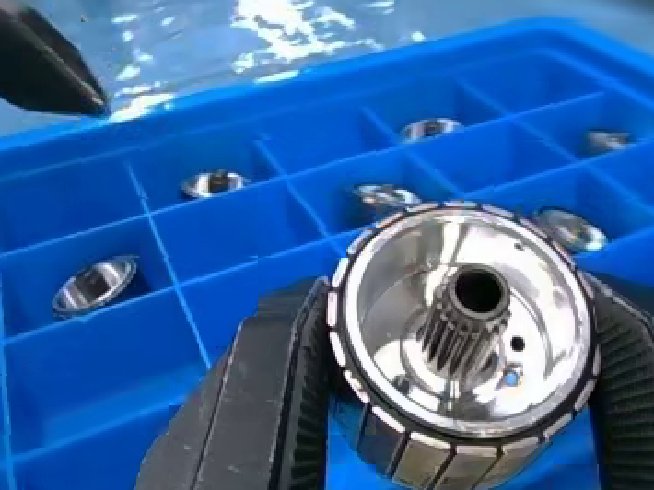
Question: need distance the spot at pixel (x=457, y=85) to the spot at pixel (x=428, y=280)
I need it in centimeters.
Answer: 26.1 cm.

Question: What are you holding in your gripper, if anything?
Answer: A shiny, round metal part

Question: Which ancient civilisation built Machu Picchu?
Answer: The Inca

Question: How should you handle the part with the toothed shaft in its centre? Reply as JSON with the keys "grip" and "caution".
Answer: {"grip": "Hold it firmly by its outer rim with both fingers", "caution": "Avoid knocking or scratching the central toothed shaft and polished inside"}

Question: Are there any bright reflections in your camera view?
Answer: Yes, on the metal and the background surface

Question: How far would I have to move to get from the metal roller at (x=461, y=343) to the spot at pixel (x=157, y=15) in a straight line, in centimeters?
Answer: 59.7 cm.

Question: distance from camera to the spot at pixel (x=439, y=142), in centimeters?
Answer: 29.6 cm.

